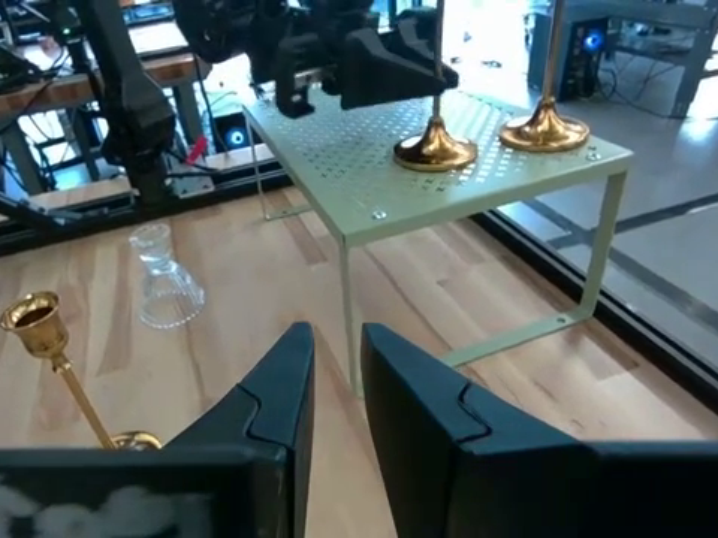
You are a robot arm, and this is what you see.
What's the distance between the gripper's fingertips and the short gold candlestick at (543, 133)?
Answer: Roughly 33.7 cm.
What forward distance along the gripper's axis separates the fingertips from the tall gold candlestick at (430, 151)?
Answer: Close to 28.4 cm.
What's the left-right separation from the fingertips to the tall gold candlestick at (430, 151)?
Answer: Just about 8.9 cm to the right.
